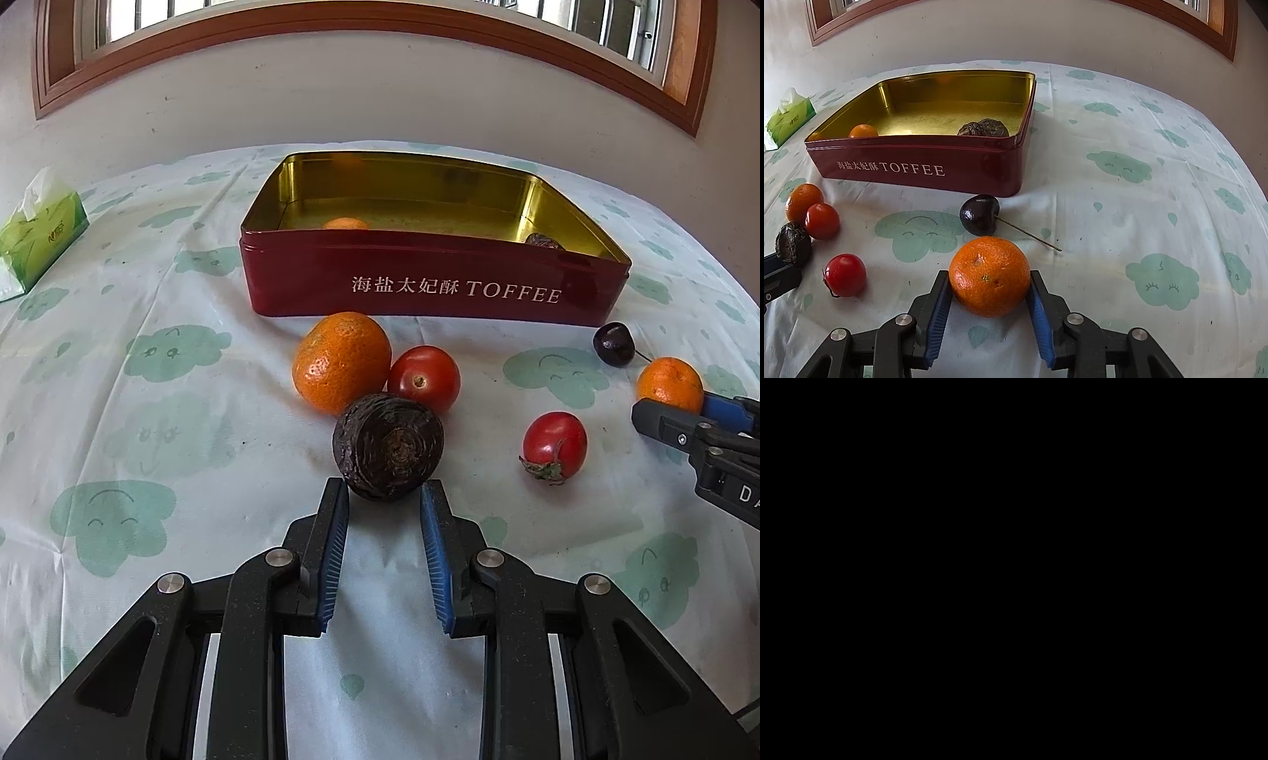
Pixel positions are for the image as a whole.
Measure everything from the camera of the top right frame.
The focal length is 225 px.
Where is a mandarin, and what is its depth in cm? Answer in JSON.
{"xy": [990, 277], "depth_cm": 9.7}
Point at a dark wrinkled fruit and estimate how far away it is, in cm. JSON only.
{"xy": [985, 128], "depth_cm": 18.6}
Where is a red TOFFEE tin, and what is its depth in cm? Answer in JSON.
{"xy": [916, 169], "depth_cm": 16.7}
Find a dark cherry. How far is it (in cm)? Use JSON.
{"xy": [979, 214], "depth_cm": 14.0}
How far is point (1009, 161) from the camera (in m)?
0.15
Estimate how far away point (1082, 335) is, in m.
0.07
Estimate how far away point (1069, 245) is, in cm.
14.2
